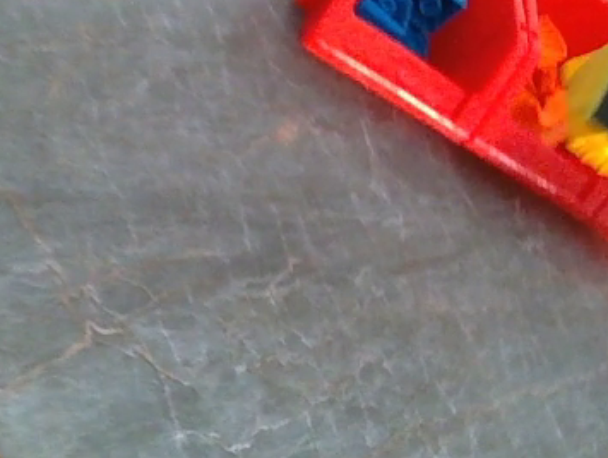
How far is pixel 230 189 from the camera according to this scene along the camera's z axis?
0.321 m

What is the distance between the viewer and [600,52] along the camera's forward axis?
264 mm

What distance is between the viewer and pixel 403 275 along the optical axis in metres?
0.374

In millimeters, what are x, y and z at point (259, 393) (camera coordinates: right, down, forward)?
(-19, 69, 292)

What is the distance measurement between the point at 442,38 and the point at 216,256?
242 millimetres

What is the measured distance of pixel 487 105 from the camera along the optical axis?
40.0cm

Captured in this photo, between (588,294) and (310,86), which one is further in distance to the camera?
(588,294)

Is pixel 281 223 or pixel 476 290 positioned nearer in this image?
pixel 281 223

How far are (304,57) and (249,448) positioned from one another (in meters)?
0.219

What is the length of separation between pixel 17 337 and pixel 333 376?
143 mm

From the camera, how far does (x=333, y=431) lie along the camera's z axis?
12.16 inches

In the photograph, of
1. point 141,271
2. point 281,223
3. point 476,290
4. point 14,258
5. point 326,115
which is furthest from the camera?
point 476,290

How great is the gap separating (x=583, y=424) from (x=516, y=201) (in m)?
0.148

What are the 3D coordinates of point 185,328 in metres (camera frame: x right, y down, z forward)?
(-0.049, 0.041, 0.281)

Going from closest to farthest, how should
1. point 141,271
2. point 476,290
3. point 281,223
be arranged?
point 141,271 → point 281,223 → point 476,290

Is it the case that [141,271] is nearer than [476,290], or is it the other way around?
[141,271]

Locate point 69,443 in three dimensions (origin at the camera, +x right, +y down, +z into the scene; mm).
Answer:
(-82, 74, 239)

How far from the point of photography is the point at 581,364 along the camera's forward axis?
0.447 m

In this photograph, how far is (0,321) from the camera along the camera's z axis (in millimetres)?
237

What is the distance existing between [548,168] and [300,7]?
0.623 ft

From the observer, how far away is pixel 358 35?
358mm

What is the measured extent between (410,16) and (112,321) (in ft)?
0.812

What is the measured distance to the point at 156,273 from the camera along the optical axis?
0.282 m
